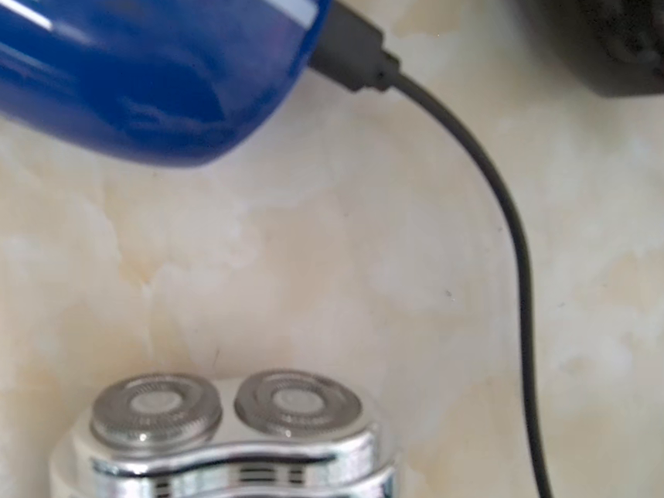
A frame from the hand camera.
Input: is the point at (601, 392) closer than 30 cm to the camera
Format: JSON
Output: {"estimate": true}
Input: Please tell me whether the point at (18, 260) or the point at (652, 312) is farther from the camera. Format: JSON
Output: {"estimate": "point at (652, 312)"}
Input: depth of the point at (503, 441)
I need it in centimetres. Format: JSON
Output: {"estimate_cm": 13.1}
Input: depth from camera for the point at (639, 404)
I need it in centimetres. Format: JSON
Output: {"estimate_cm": 14.6}
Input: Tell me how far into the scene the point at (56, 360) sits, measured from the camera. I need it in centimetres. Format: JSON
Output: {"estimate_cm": 8.6}
